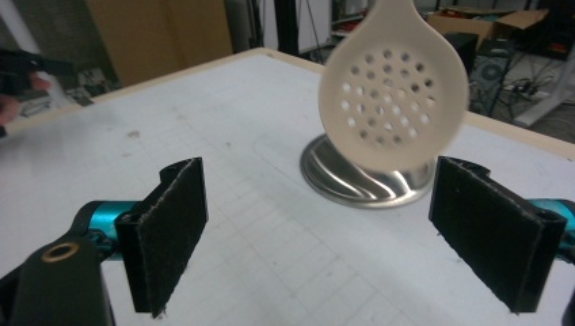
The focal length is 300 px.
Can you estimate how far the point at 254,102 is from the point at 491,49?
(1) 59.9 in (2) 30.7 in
1
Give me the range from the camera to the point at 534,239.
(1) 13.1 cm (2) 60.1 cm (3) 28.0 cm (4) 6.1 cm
4
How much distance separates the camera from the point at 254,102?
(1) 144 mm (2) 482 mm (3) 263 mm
2
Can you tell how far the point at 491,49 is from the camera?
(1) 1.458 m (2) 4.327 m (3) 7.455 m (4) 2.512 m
1
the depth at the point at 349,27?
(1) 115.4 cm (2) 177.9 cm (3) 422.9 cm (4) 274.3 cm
4
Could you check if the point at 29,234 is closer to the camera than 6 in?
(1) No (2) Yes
1
